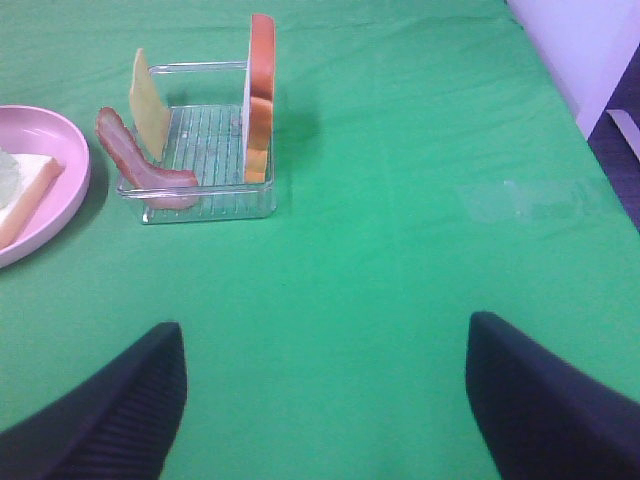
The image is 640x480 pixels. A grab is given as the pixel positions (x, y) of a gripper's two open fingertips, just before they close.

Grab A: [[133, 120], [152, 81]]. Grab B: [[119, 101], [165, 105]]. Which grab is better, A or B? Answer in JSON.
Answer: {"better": "B", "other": "too_narrow"}

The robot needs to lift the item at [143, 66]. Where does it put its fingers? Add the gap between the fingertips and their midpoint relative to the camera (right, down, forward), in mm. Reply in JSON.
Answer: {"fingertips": [[116, 112], [169, 86]], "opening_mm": 60, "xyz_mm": [-175, -123, 500]}

